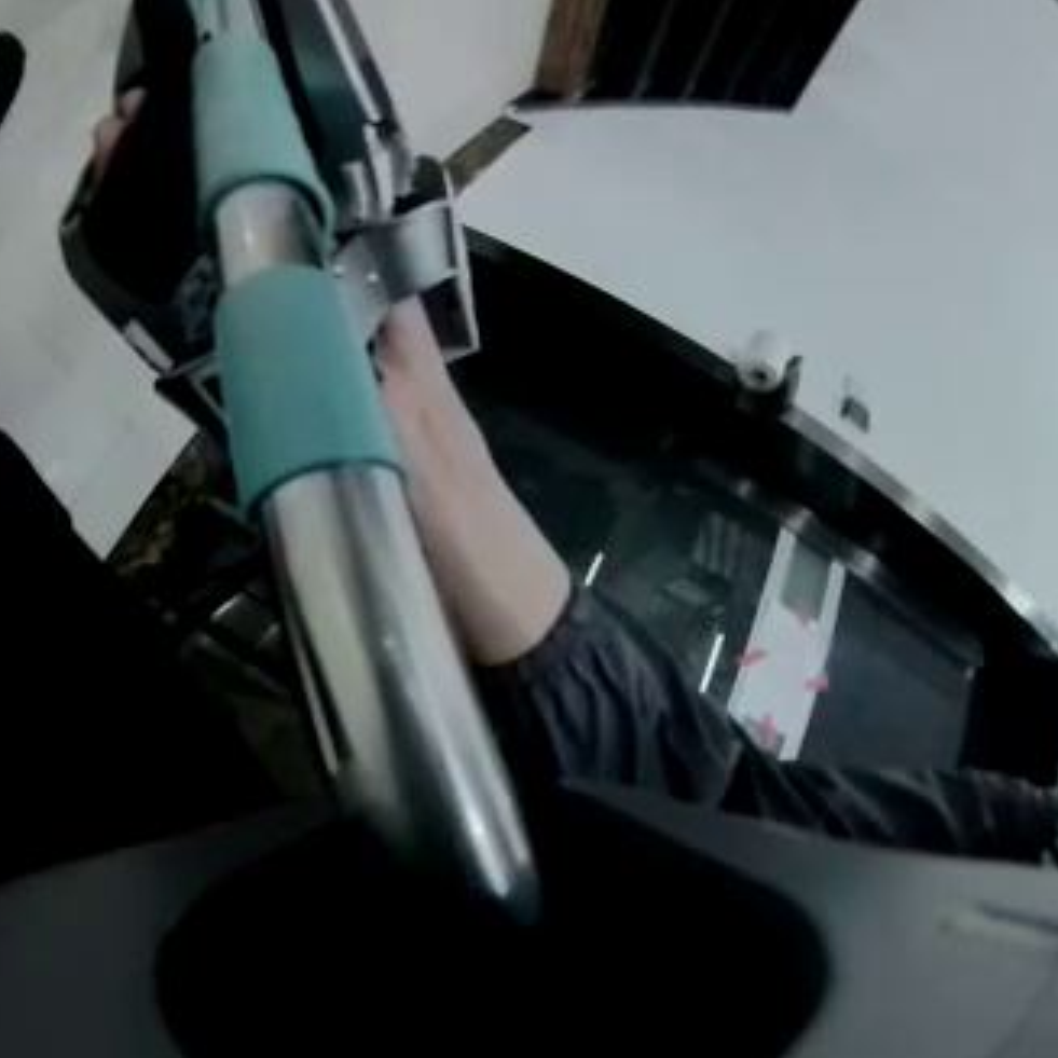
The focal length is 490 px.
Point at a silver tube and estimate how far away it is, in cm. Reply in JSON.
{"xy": [406, 732], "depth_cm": 7.8}
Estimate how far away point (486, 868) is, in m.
0.074
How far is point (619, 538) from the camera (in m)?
1.108
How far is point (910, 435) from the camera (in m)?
1.027
